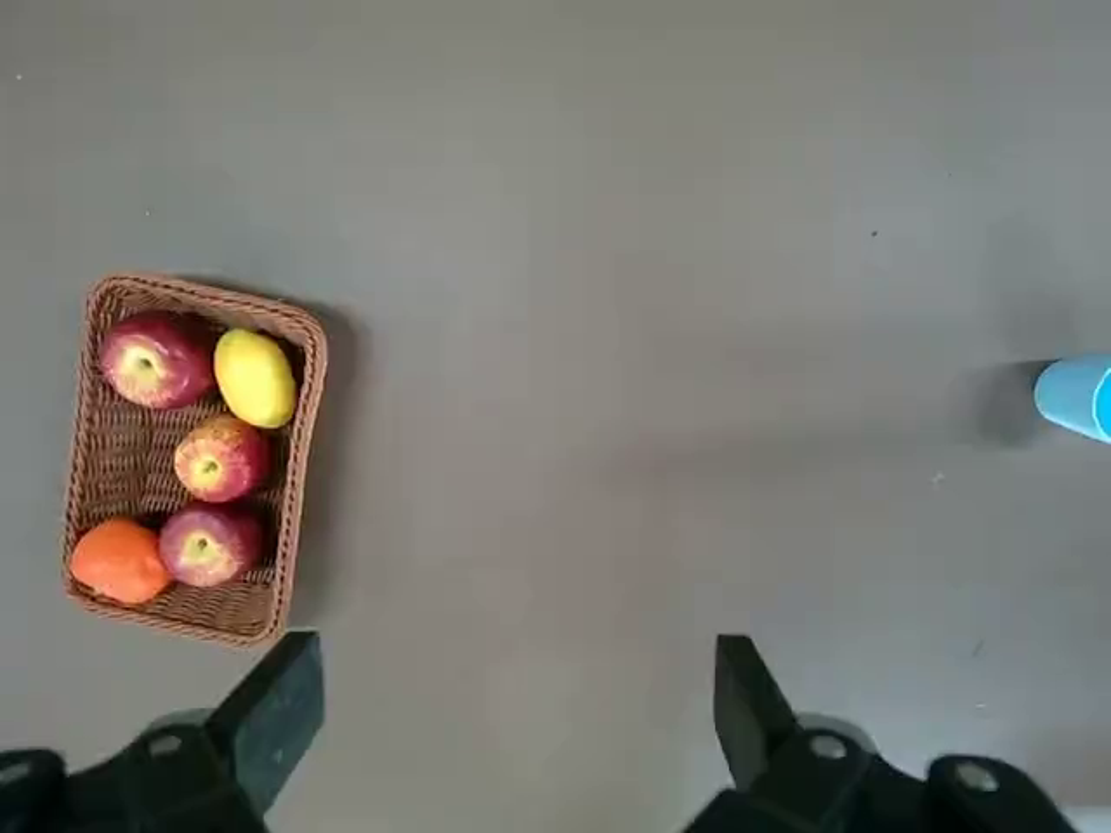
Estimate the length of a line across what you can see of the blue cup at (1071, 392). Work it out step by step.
Actual size ~ 6.1 cm
Edges: (1071, 358), (1071, 431)
Size in the image = 431 - 358 = 73 px
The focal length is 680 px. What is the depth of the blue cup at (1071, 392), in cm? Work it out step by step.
Depth = focal length * actual size / size in the image = 680 * 6.1 / 73 = 56.8 cm
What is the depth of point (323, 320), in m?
0.590
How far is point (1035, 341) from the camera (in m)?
0.582
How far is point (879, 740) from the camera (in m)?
0.649
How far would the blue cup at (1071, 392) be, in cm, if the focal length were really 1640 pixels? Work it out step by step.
Depth = focal length * actual size / size in the image = 1640 * 6.1 / 73 = 137.0 cm
